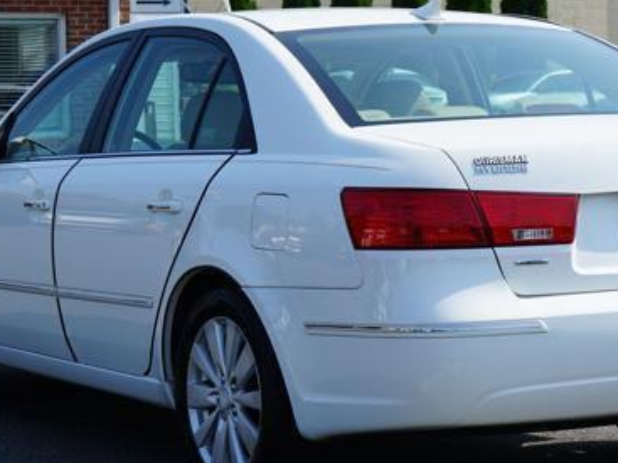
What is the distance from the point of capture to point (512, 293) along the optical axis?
17.3ft

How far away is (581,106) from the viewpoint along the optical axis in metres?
6.21

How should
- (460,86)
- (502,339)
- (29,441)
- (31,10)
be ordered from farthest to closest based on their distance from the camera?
(31,10), (29,441), (460,86), (502,339)

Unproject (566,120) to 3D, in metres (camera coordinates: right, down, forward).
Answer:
(0.81, -0.35, 5.80)

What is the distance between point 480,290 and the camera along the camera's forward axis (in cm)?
526

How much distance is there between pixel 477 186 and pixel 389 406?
2.24ft

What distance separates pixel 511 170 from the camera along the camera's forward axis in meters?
5.36

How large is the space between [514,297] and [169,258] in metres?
1.41

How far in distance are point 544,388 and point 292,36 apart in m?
1.72

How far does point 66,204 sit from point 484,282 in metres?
2.19

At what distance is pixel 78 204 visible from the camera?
22.4 feet

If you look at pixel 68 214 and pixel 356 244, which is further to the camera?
pixel 68 214

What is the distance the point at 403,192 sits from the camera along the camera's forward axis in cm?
532

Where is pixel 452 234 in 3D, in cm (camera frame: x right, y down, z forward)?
(41, 1, 527)

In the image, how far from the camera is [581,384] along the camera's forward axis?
530 centimetres

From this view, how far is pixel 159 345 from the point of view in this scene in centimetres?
635

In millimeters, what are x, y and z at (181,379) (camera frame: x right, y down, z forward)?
(-429, 497, 6235)

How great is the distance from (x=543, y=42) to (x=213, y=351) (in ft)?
5.57

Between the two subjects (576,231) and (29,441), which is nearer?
(576,231)

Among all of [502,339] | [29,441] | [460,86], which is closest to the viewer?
[502,339]

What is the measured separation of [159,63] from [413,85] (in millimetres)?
1233

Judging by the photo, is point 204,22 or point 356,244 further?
point 204,22

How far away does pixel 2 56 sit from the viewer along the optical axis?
24.3 meters
